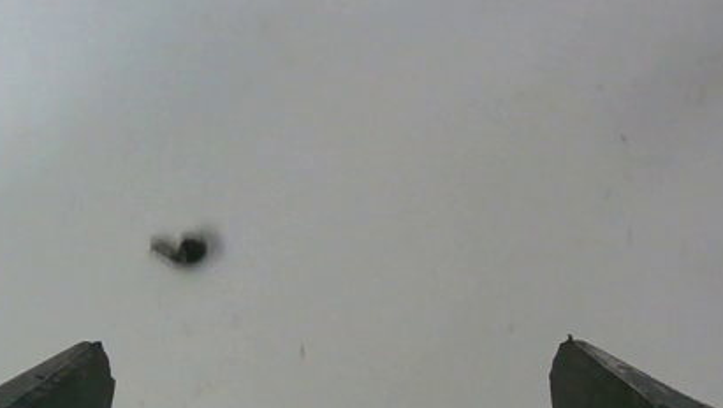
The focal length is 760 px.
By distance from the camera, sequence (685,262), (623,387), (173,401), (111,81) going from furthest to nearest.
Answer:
(111,81) > (685,262) > (173,401) > (623,387)

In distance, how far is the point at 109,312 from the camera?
0.387 metres

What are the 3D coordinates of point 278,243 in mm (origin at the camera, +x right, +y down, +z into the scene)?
(-45, 22, 403)

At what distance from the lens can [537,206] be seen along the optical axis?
412 millimetres

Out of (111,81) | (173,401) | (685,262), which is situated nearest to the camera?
(173,401)

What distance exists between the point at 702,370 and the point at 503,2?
0.767ft

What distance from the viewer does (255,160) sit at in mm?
420

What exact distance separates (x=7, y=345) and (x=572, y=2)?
37.0cm

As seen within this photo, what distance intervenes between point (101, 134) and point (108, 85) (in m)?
0.031

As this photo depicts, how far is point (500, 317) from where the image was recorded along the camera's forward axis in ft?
1.276

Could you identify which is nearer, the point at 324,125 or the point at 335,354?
the point at 335,354

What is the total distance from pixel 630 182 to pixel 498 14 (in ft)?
0.408

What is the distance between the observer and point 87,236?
40.3 centimetres

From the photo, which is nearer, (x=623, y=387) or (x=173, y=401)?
(x=623, y=387)

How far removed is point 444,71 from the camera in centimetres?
44.2

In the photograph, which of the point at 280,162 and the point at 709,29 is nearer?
the point at 280,162

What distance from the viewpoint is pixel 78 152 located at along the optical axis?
1.381 ft

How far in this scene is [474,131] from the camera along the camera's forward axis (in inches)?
16.86

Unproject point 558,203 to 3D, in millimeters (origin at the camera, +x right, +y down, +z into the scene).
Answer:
(105, 0, 413)

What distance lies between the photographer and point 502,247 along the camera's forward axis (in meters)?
0.403

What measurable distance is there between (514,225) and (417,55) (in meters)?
0.115

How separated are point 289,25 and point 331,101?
56mm

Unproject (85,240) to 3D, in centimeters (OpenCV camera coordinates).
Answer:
(-14.9, 2.0, 40.2)
